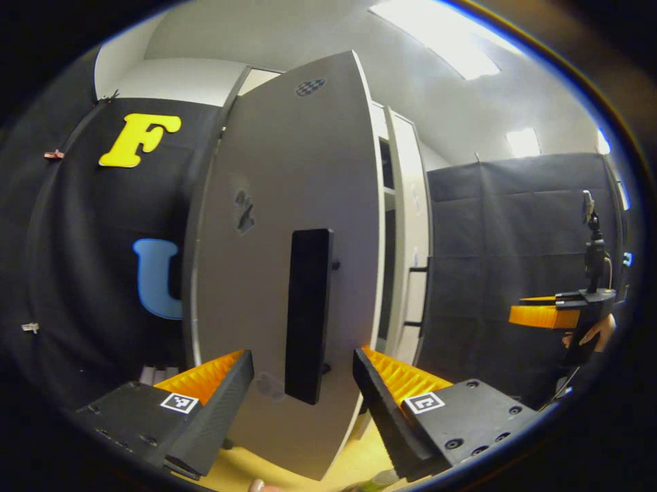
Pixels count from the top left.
Estimate how far from the lens the point at <224, 141> is.
~32 cm
Guess how far the point at <381, 94> is from the lens.
~150 cm
Between the point at <226, 223> and the point at <469, 317>, which is nearer the lens?
the point at <226, 223>
Tell me the distance from the camera to the point at <395, 399>.
~8 cm
In this photo, does the point at <202, 333> lie less than 60 cm from the point the shot was taken from?
yes
What's the straight distance from the point at <202, 333> over to the point at <469, 317>?
~131 cm
Are the camera and the point at <439, 360> more than 200 cm apart?
no
Please determine how far apart the point at <381, 94> and the point at <439, 360> are.
~240 cm
